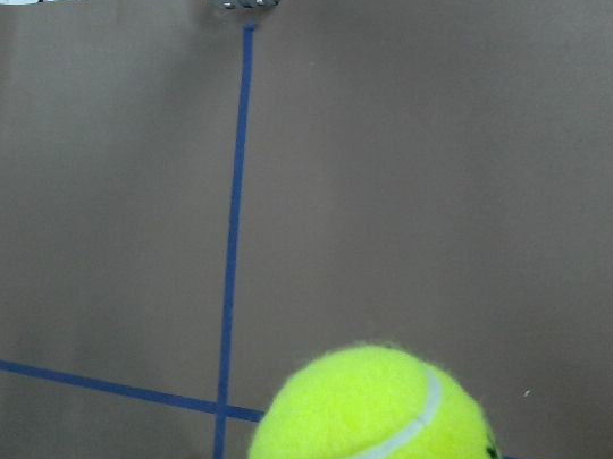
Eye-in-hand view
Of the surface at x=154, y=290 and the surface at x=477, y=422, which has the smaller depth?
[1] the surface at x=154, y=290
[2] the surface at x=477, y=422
2
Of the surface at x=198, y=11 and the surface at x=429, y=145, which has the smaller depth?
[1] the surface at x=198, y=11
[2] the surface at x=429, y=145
2
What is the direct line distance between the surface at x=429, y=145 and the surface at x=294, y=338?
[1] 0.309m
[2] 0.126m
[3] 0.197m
3
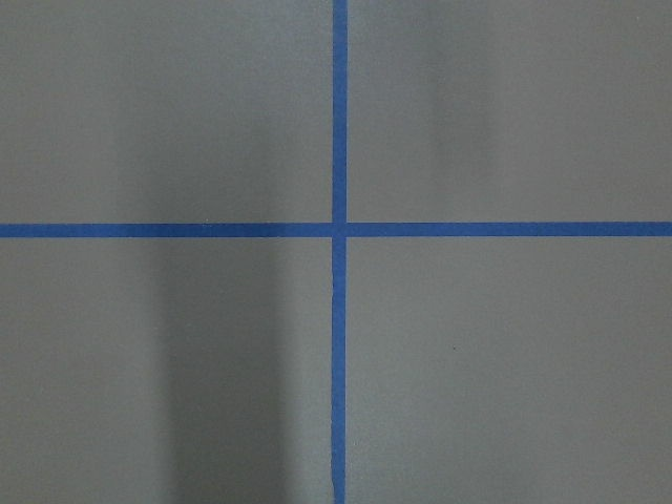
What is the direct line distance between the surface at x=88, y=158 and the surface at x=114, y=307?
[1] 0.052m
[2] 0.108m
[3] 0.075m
2
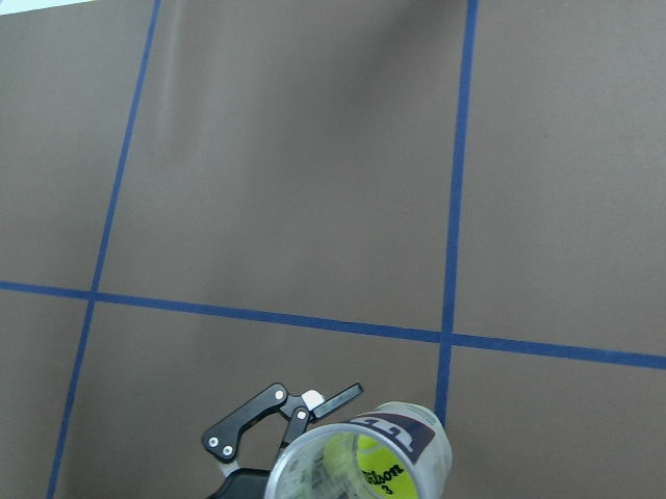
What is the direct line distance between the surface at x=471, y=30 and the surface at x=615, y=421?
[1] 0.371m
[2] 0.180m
1
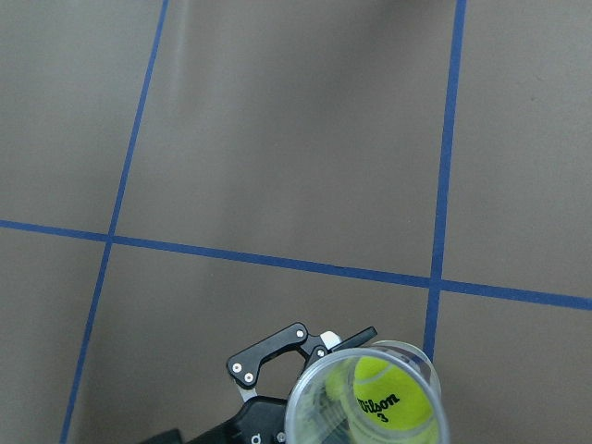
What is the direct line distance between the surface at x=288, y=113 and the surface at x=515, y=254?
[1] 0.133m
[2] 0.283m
2
